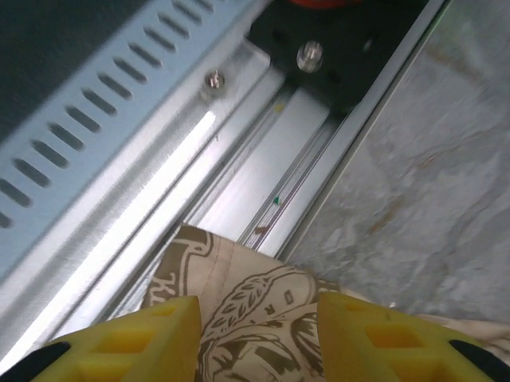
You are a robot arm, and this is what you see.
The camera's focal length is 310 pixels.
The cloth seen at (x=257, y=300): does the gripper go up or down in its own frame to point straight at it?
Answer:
down
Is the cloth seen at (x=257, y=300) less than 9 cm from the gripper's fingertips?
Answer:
yes
